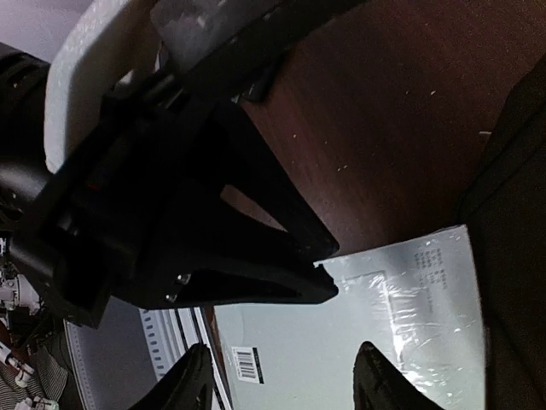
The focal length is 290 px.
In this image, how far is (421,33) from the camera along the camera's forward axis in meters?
0.20

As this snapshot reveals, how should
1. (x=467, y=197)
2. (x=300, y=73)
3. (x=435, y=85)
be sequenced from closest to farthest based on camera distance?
(x=467, y=197) < (x=435, y=85) < (x=300, y=73)

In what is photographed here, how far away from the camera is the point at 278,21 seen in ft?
0.12

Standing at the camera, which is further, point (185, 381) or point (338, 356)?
point (338, 356)

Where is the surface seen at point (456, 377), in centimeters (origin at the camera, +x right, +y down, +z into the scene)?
(9.7, 9.4, 11.5)

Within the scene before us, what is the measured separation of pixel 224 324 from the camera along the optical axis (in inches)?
9.28

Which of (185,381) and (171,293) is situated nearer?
(185,381)

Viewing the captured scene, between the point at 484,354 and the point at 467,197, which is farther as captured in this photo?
the point at 467,197

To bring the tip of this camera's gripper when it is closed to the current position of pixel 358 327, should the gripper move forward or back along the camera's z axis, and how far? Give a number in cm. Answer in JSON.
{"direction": "forward", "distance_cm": 6.7}

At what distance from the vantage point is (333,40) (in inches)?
9.81

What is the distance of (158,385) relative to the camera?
6.3cm

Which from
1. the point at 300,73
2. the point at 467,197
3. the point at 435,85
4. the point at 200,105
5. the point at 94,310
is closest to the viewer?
the point at 94,310

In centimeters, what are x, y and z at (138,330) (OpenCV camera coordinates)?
(-19.6, 17.9, 35.1)

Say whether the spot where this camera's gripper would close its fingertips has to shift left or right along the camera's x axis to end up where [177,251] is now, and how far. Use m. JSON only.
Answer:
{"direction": "left", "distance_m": 0.025}

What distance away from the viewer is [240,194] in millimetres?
283

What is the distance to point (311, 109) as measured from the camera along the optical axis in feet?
0.83

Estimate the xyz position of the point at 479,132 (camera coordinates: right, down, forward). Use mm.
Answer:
(146, -51, 169)

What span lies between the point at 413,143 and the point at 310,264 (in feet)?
0.48

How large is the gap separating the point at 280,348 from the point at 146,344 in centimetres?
24.8

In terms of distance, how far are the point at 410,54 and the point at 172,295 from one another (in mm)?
245

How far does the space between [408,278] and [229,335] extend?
16.0cm

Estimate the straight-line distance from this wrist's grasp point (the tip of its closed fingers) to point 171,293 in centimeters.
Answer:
4.5

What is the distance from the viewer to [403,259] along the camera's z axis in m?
0.15

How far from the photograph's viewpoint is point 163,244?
0.201ft

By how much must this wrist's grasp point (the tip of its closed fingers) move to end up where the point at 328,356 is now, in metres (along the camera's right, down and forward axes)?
(0.032, 0.045, 0.076)

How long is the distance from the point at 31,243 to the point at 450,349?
0.17 metres

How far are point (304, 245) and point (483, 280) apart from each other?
9.9 cm
